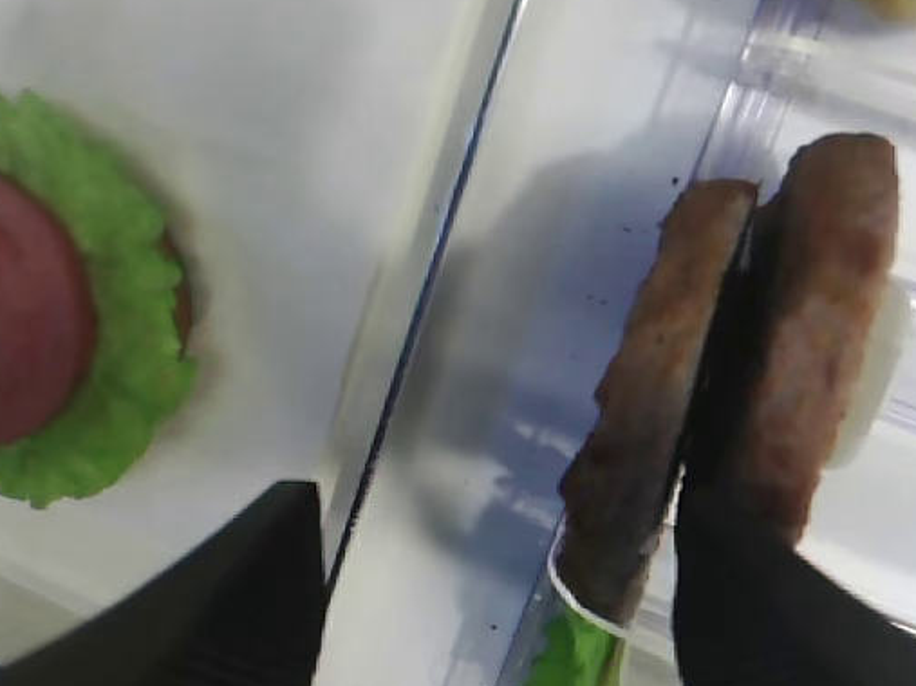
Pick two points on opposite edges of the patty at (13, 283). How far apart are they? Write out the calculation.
Physical span ≈ 7.2 cm
Edges: (13, 183), (13, 441)
Span in pixels = 441 - 183 = 258 px
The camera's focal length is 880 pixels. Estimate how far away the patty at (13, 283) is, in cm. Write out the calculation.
Depth = focal length * physical span / span in pixels = 880 * 7.2 / 258 = 24.6 cm
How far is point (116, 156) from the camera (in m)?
0.25
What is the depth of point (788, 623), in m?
0.09
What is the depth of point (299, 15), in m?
0.23
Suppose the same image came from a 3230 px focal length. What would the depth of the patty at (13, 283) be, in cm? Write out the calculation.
Depth = focal length * physical span / span in pixels = 3230 * 7.2 / 258 = 90.1 cm
